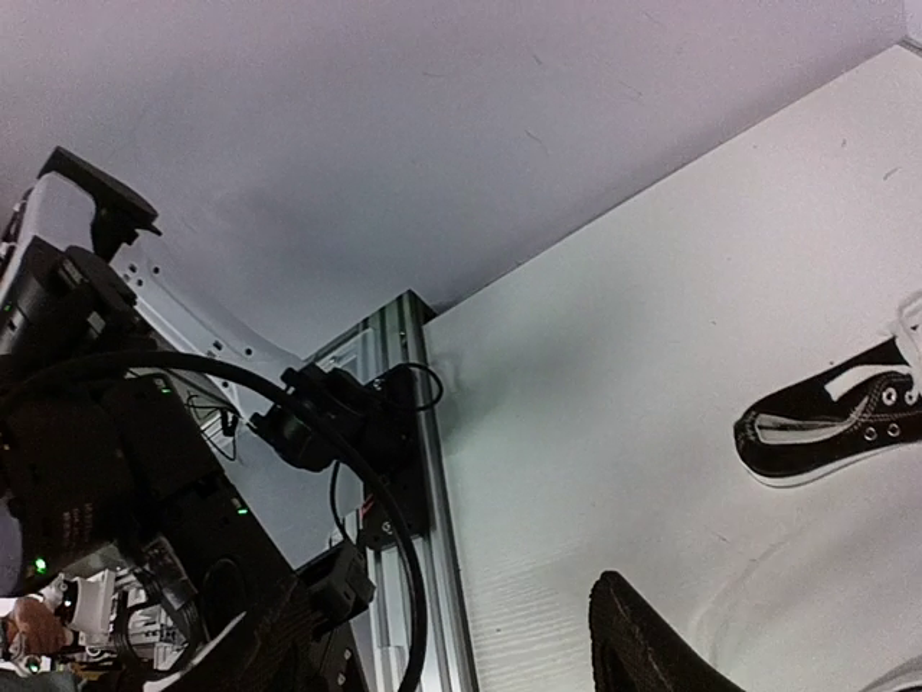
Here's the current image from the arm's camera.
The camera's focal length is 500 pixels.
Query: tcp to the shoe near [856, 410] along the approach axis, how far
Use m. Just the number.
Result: 0.116
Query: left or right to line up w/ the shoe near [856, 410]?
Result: right
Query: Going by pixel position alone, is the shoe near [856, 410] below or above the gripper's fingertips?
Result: above
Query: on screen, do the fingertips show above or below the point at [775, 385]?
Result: below
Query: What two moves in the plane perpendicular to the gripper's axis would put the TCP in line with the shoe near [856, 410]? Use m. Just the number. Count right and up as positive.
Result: (0.230, -0.041)
